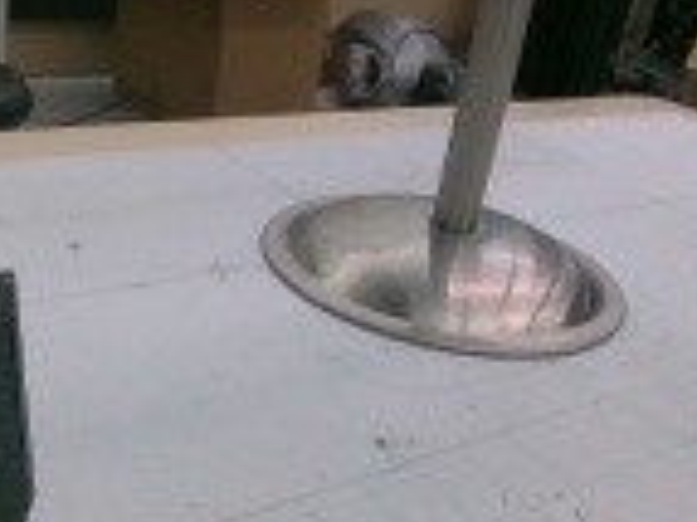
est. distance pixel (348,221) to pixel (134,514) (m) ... 0.211
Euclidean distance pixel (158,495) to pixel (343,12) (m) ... 2.844
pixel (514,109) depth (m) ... 0.700
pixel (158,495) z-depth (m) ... 0.272
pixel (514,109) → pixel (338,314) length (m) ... 0.356
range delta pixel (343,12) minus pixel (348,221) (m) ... 2.561
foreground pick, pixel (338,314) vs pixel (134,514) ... pixel (134,514)
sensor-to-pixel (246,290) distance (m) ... 0.392
